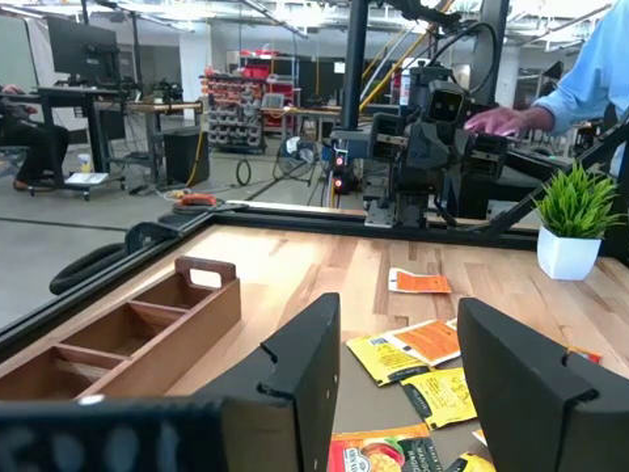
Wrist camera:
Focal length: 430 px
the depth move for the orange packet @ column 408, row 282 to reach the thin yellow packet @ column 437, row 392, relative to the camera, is closer
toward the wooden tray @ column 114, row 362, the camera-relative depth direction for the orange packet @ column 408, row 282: closer
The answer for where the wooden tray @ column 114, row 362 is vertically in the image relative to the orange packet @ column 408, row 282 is down.
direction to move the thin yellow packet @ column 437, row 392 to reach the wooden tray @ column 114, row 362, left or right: left
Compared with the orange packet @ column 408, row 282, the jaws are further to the left in the image.
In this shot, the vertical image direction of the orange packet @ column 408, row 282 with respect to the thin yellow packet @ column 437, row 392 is up.
